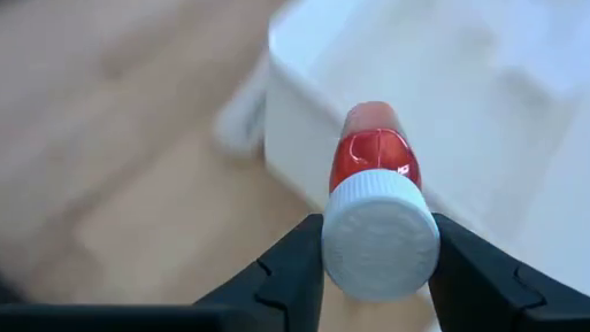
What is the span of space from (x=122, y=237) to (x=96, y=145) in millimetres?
100

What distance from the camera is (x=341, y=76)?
47.4 cm

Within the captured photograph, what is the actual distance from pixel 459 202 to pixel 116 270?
1.291ft

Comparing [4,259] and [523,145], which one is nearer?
[4,259]

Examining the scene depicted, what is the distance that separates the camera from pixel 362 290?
9.2 cm

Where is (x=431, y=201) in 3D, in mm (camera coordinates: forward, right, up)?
(192, 73, -19)

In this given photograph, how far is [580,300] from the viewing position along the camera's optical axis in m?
0.054

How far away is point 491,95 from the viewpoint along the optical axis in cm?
51.8

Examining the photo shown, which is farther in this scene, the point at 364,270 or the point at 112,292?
the point at 112,292

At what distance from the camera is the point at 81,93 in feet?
1.340

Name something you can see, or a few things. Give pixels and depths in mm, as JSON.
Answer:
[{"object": "red bottle", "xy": [373, 163], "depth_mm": 108}, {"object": "white ribbed cap", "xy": [381, 245], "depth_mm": 88}]

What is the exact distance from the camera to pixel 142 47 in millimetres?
438

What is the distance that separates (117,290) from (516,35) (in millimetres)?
554

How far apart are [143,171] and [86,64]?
0.135m

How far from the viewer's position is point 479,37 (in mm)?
502

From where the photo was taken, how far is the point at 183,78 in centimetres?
43.7

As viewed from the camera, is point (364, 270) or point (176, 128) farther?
point (176, 128)

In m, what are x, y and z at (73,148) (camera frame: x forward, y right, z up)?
(0.391, -0.221, 0.017)
